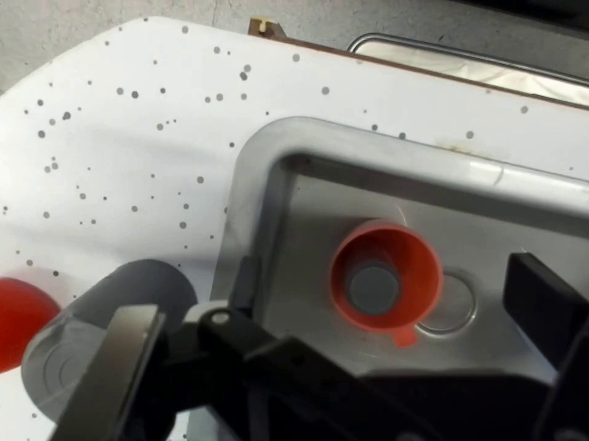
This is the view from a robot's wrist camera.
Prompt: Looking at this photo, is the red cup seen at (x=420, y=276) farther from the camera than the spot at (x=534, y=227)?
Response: no

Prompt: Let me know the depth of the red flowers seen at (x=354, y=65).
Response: not in the image

